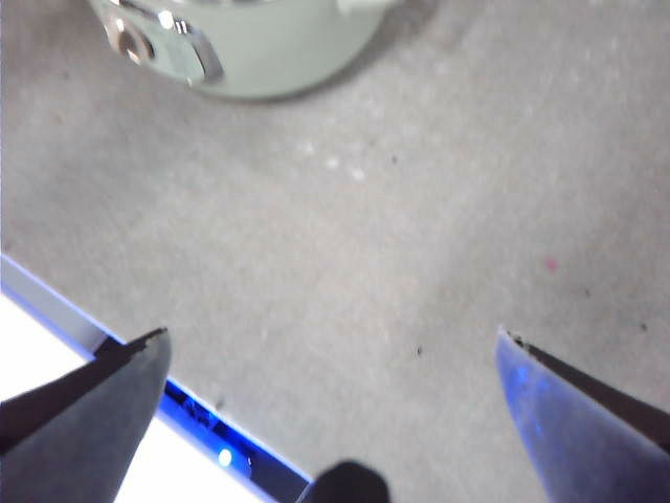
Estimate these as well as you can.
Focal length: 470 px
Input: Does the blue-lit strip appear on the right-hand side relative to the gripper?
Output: No
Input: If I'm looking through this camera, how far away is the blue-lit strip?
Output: It's about 0.058 m away.
